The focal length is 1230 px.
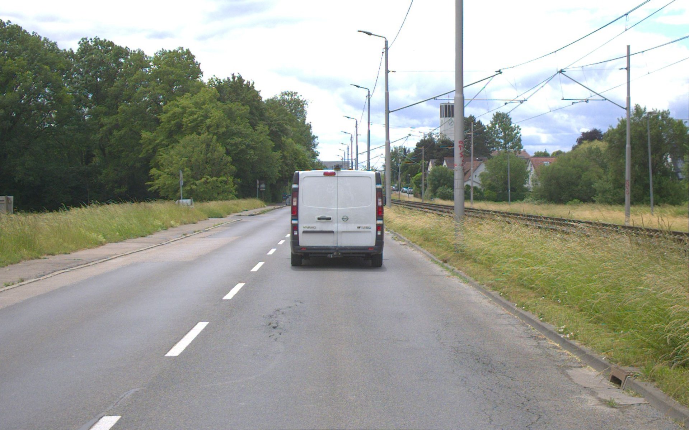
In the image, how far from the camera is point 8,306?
671 inches

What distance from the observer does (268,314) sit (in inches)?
600

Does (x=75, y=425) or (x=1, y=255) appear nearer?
(x=75, y=425)

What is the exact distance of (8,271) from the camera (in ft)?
76.7

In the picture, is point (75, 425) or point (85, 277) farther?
point (85, 277)

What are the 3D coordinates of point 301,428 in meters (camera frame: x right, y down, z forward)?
(-0.27, 1.41, 8.01)

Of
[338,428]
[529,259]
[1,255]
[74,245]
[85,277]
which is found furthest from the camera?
[74,245]

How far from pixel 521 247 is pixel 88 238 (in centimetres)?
1919

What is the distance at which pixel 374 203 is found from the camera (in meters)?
23.3

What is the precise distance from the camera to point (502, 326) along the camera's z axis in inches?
558

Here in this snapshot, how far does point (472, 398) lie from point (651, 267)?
245 cm

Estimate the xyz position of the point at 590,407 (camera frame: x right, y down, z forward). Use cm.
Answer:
(181, 142, 893)

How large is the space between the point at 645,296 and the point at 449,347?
2.71 metres

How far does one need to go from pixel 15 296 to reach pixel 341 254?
22.3 feet

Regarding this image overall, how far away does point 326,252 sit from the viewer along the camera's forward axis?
23.2 metres

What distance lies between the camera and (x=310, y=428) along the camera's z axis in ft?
26.4

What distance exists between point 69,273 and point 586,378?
1488cm

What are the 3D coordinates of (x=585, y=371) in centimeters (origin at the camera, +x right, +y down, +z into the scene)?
(215, 141, 1084)

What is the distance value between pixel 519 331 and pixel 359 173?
32.7 feet

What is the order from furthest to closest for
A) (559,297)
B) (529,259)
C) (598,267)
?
(529,259)
(559,297)
(598,267)

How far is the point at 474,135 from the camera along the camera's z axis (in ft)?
87.1

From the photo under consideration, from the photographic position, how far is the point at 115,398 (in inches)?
357

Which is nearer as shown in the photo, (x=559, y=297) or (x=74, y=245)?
(x=559, y=297)
